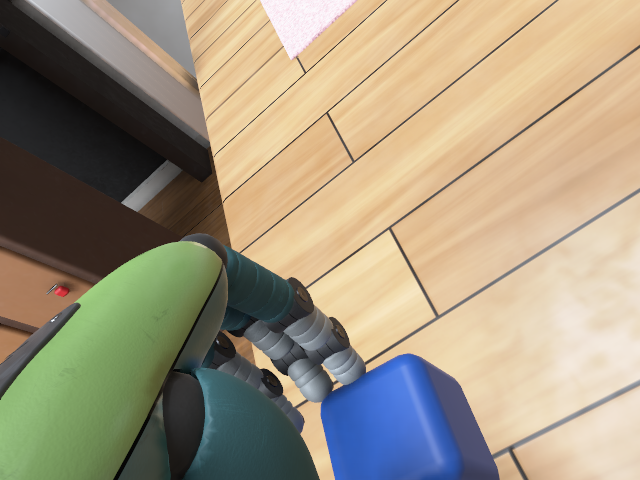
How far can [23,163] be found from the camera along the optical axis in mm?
1502

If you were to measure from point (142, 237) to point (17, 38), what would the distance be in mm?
881

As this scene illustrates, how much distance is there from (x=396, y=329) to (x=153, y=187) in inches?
101.01

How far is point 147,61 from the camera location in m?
0.712

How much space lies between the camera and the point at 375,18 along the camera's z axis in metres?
0.524

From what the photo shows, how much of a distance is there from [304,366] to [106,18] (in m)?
0.654

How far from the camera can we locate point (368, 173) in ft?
1.388

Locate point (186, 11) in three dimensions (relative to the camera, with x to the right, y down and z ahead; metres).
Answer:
(-0.261, -0.447, 0.926)

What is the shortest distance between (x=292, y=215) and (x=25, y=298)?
4.267 feet

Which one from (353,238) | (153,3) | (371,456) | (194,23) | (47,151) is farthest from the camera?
(47,151)

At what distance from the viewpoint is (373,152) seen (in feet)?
1.415

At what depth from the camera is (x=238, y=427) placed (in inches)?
3.69

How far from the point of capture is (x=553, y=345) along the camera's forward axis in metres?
0.271

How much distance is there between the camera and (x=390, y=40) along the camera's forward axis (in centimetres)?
49.0

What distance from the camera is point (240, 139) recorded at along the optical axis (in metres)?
0.585

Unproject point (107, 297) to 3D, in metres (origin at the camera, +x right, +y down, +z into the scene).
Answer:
(-0.047, 0.013, 0.104)

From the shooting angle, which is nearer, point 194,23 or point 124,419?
point 124,419

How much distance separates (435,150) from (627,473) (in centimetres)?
25.1

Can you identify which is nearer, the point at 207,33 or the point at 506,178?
the point at 506,178

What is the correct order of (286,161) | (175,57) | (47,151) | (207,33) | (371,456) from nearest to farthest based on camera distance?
(371,456)
(286,161)
(207,33)
(175,57)
(47,151)

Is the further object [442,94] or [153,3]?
[153,3]

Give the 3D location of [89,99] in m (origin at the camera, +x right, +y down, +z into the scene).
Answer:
(-0.975, -0.594, 2.004)

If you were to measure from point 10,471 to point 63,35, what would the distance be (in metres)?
2.389
